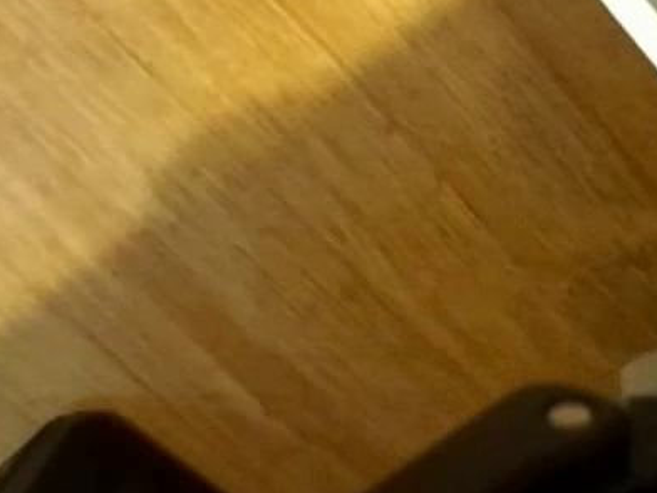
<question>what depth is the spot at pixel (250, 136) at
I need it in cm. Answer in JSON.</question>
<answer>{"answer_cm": 105.2}</answer>
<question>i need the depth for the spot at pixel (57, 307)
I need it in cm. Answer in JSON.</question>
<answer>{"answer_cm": 123.7}</answer>
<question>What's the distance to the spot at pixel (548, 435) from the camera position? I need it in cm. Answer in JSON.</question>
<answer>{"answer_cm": 11.6}</answer>
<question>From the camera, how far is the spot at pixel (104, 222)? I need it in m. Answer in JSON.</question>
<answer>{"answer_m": 1.155}</answer>
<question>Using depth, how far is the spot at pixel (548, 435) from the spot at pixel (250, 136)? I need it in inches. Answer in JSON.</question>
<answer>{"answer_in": 37.3}</answer>
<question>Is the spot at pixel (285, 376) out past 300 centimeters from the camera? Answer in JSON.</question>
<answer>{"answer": false}</answer>
